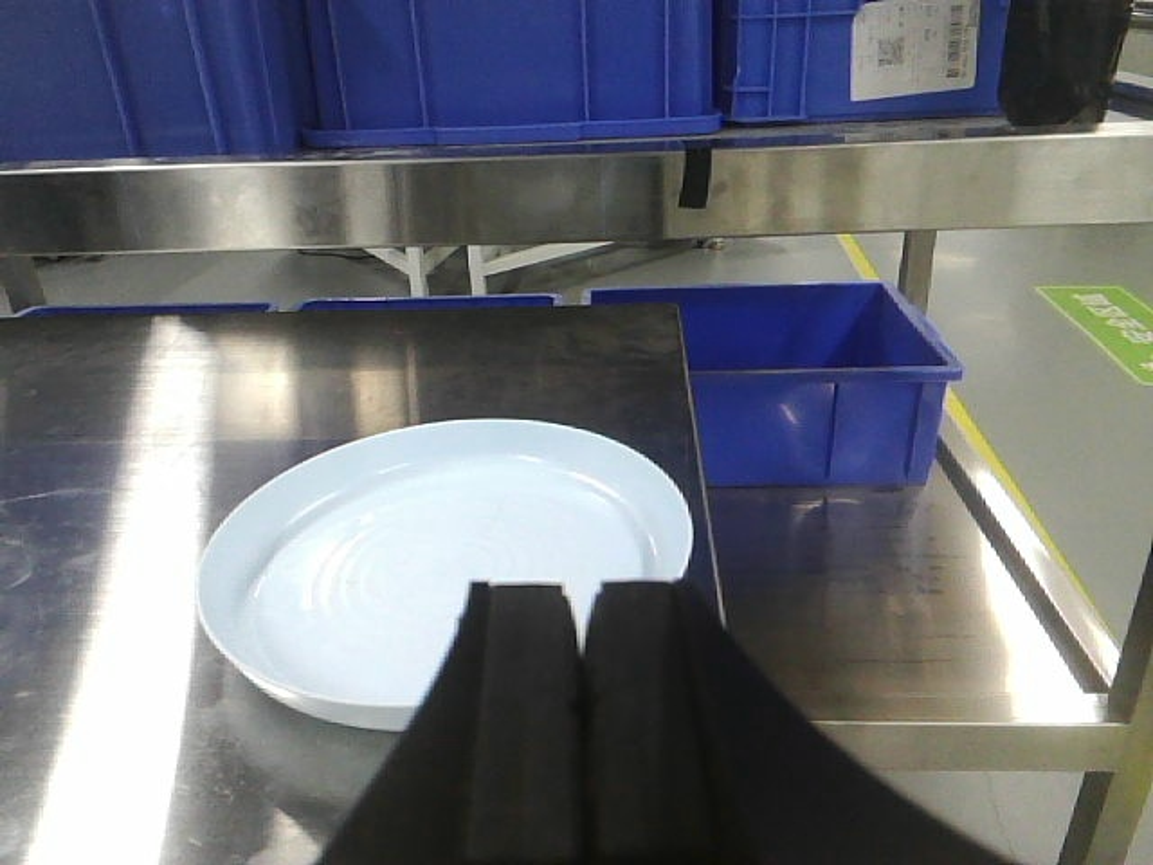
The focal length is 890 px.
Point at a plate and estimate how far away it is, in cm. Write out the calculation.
Location: (337, 572)
Edges: (232, 660), (626, 447)
Span in the image = √((626 − 232)² + (660 − 447)²) = 448 px
Real span ≈ 18.1 cm
Depth = focal length × real span ÷ span in the image = 890 × 18.1 ÷ 448 = 36.0 cm
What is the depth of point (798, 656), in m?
0.877
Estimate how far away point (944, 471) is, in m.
1.155
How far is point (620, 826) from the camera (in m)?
0.077
